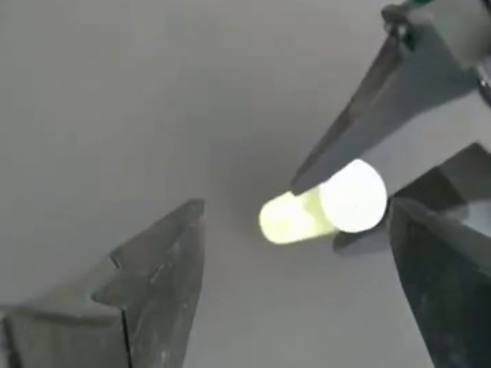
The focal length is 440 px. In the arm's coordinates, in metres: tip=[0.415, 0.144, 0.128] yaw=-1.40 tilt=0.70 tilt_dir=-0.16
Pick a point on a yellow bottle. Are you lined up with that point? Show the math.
Yellow bottle: at (321, 209)
Spot straight below the gripper: (206, 247)
Offset right in the picture: about 0.030 m
Offset up in the picture: about 0.010 m
Picture right, in the arm's axes = (cos(yaw), sin(yaw)) = (cos(-1.40), sin(-1.40)) = (0.170, -0.985)
Picture up, in the arm's axes = (-sin(yaw), cos(yaw)) = (0.985, 0.170)
Move = offset right * picture right + offset up * picture up = 0.030 * (0.170, -0.985) + 0.010 * (0.985, 0.170) = (0.015, -0.028) m
Target = tip + move = (0.415, 0.144) + (0.015, -0.028) = (0.430, 0.116) m
Length of the move = sqrt(0.015^2 + (-0.028)^2) = 0.032 m
Lined up (within 0.02 m)? 0.032 >= 0.02, so no
